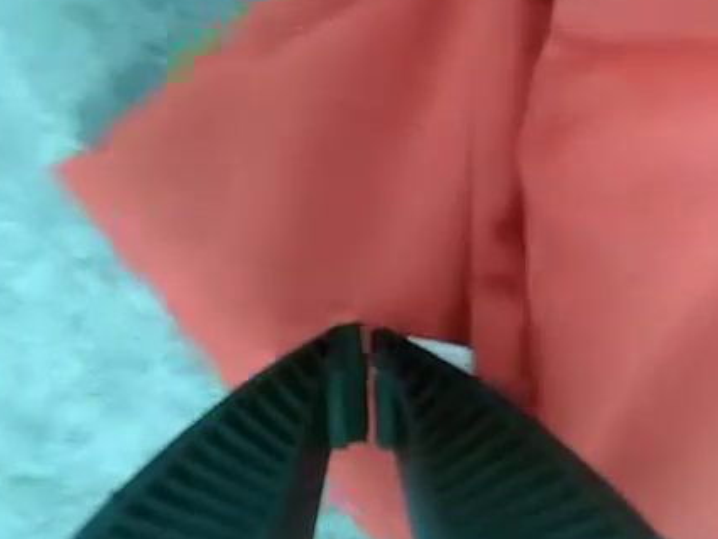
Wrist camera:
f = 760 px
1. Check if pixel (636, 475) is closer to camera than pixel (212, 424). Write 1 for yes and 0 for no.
0
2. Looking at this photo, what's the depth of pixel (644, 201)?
~12.4 cm
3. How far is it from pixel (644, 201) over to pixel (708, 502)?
~5.6 cm
